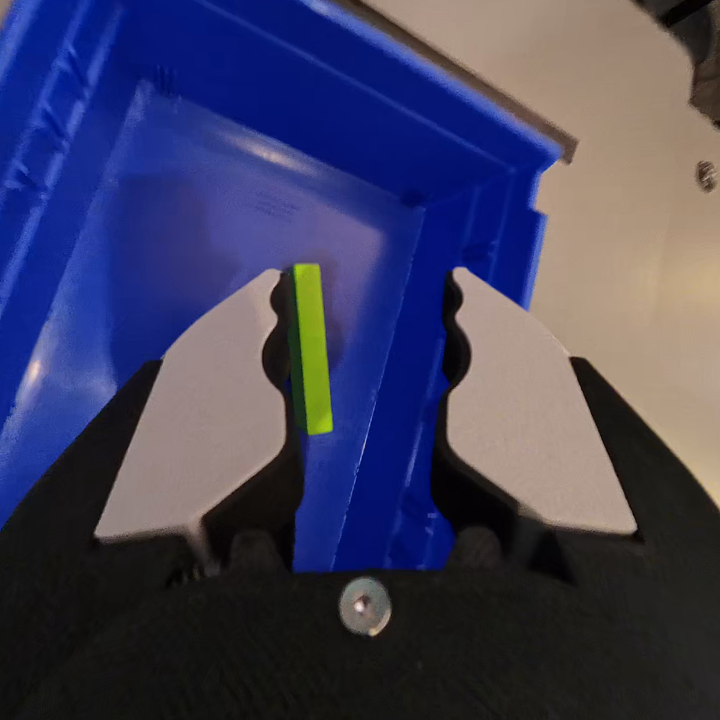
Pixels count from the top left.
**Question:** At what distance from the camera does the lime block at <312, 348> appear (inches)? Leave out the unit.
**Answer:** 9.3

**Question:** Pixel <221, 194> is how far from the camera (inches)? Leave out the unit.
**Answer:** 9.4

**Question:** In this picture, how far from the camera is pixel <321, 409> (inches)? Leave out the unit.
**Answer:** 9.4

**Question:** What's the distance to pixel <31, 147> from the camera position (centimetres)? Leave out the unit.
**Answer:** 14.7

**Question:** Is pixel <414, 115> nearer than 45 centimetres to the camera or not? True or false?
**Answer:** True

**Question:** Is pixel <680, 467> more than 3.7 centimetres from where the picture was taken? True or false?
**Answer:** True

